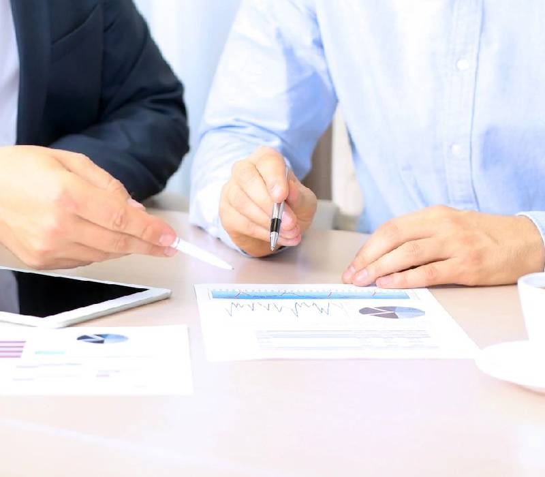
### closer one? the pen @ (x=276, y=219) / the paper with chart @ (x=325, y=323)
The paper with chart.

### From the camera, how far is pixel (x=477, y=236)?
Approx. 1085 mm.

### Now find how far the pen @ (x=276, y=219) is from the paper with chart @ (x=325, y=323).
Approx. 179 mm.

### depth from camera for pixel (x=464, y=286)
Approx. 1069 mm.

